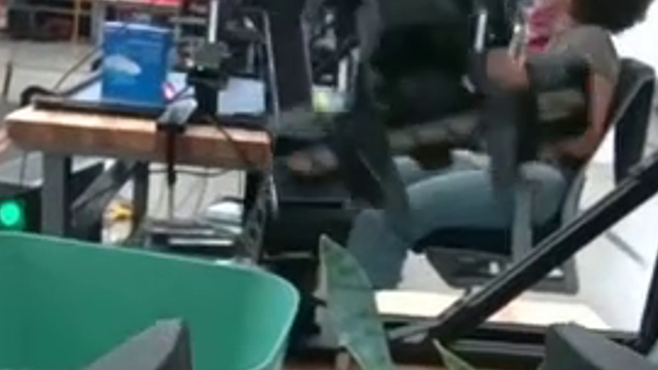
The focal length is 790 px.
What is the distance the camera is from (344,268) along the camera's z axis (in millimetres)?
306

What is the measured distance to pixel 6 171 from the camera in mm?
2582

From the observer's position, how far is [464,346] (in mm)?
756

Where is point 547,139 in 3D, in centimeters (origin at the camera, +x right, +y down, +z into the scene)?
(12.7, -2.6, 46.2)

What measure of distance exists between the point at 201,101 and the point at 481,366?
126.0 cm

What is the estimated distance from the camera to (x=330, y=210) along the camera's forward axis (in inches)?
27.78

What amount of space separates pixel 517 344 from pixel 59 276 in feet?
1.43

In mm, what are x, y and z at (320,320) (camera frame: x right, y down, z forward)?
(-8, 127, 737)

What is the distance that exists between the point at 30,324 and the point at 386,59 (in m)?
0.37

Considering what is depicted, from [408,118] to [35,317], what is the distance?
0.36 meters

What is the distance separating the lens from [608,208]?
0.72 meters

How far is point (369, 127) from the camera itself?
1.554ft

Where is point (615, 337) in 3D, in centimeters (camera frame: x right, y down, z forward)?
(29.0, 15.5, 79.5)

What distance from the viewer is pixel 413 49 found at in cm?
46.3

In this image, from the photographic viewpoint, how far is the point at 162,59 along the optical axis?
2029 mm

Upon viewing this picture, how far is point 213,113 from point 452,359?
1.67 metres

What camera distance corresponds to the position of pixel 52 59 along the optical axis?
5382 mm
